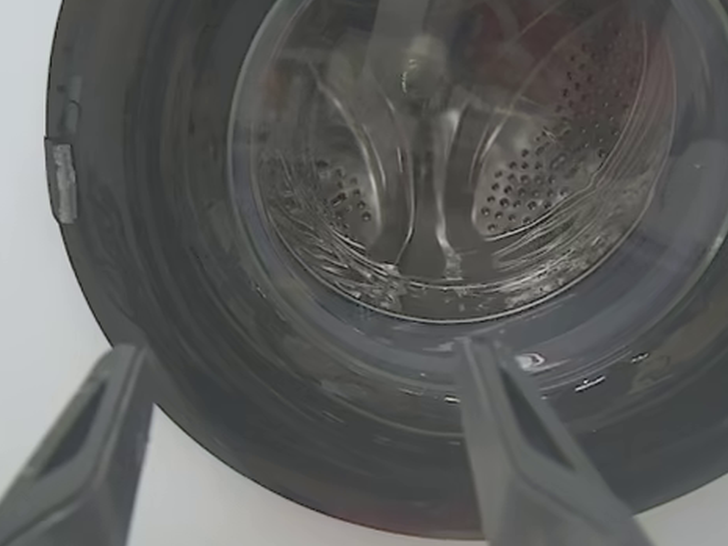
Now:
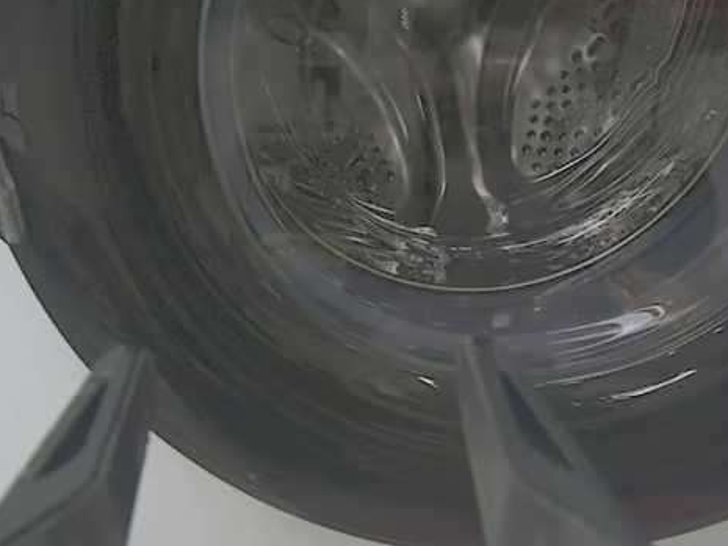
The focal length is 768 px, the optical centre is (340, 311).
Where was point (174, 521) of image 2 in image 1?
[144, 476]
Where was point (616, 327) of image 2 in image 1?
[525, 364]
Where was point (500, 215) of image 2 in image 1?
[454, 262]
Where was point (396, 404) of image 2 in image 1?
[343, 399]
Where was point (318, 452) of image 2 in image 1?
[275, 429]
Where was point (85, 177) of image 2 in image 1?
[131, 184]
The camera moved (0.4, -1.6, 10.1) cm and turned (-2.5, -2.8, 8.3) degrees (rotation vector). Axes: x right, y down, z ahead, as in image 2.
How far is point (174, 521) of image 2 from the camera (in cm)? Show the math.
Same point in image 1: (144, 476)
Lens distortion: small
Corrected for the turn = (144, 476) rotated by (2.5, 2.8, -8.3) degrees = (208, 463)
Parallax in y = 463 - 521 = -58 px
Pixels from centre = 463 - 311 = 152 px
Depth = (focal length * move down - pixels from centre * move ahead) / parallax = (768 * (-1.6) - 152 * 10.1) / (-58) = (-1228.8 - 1535.2) / (-58) = -2764 / (-58) = 47.7 cm
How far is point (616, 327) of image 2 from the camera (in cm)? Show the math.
Same point in image 1: (525, 364)
Lens distortion: small
Corrected for the turn = (525, 364) rotated by (2.5, 2.8, -8.3) degrees = (568, 301)
Parallax in x = 568 - 616 = -48 px
Pixels from centre = 568 - 340 = 228 px
Depth = (focal length * move right - pixels from centre * move ahead) / parallax = (768 * 0.4 - 228 * 10.1) / (-48) = (307.2 - 2302.8) / (-48) = -1995.6 / (-48) = 41.6 cm
